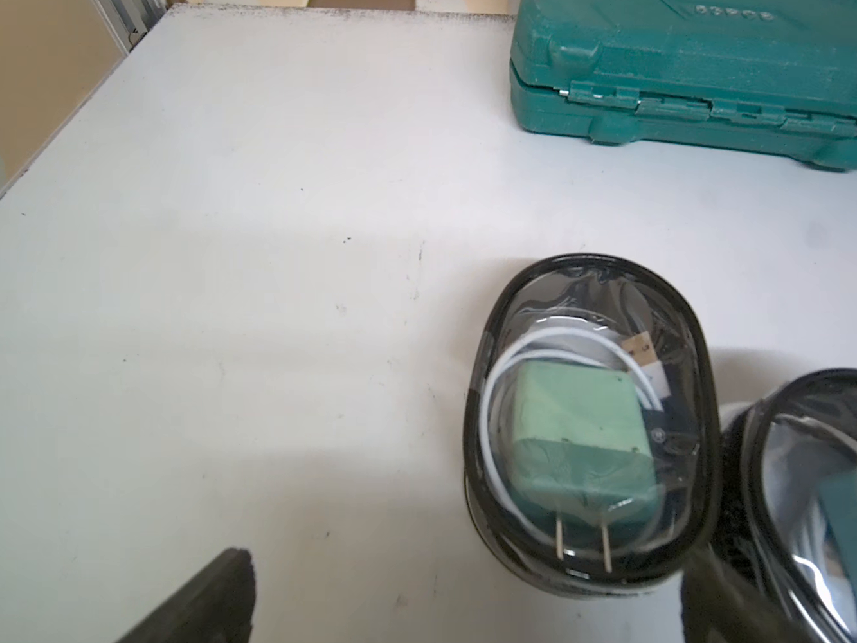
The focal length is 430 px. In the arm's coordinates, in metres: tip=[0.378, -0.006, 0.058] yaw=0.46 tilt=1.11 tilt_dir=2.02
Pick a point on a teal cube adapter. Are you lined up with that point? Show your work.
Teal cube adapter: pixel (582, 458)
Where the gripper would land if it went straight down: (463, 599)
Gap right in the image ~ 0.032 m
Gap up in the image ~ 0.029 m
Image right, in the arm's axes = (cos(yaw), sin(yaw)) = (cos(0.46), sin(0.46)) = (0.896, 0.444)
Image up, in the arm's axes = (-sin(yaw), cos(yaw)) = (-0.444, 0.896)
Move = gap right * image right + gap up * image up = 0.032 * (0.896, 0.444) + 0.029 * (-0.444, 0.896) = (0.016, 0.040) m
New position = tip + move = (0.378, -0.006) + (0.016, 0.040) = (0.394, 0.034) m
Distance to move = sqrt(0.016**2 + 0.040**2) = 0.043 m
Lined up (within 0.02 m)? 0.043 >= 0.02, so no
